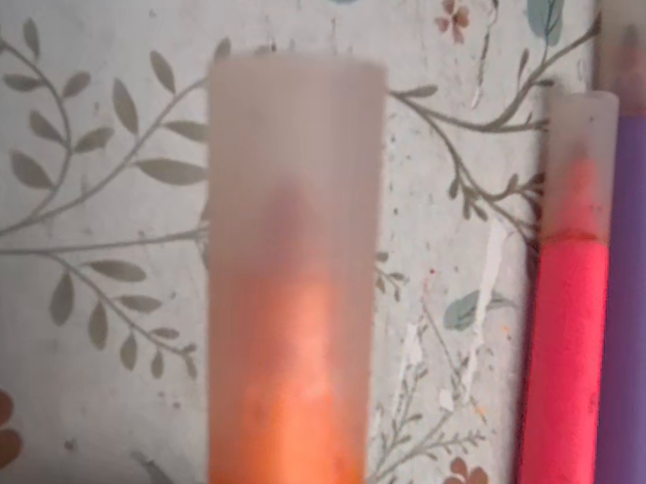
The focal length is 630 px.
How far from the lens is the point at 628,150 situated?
0.564 feet

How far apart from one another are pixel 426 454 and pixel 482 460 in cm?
1.7

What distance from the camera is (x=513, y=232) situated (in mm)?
159

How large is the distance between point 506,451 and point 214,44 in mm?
106

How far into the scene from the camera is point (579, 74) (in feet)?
0.59

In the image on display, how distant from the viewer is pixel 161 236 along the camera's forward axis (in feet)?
0.35

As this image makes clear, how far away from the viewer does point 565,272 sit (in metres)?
0.15

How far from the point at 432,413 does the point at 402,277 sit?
2.8 cm

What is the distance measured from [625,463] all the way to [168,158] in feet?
0.42

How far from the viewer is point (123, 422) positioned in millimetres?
100

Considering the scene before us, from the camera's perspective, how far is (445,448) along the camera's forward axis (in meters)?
0.14

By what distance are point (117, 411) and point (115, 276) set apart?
0.068ft

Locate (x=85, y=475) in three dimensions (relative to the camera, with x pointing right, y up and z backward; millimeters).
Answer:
(-38, -35, -95)

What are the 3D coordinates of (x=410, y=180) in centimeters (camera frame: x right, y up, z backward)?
(1.8, 1.2, -14.1)

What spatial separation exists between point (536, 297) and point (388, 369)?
0.154ft

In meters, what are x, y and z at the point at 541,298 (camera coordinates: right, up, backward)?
(0.051, -0.013, -0.155)

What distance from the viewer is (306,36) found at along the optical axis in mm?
130

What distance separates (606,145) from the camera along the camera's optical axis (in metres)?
0.16
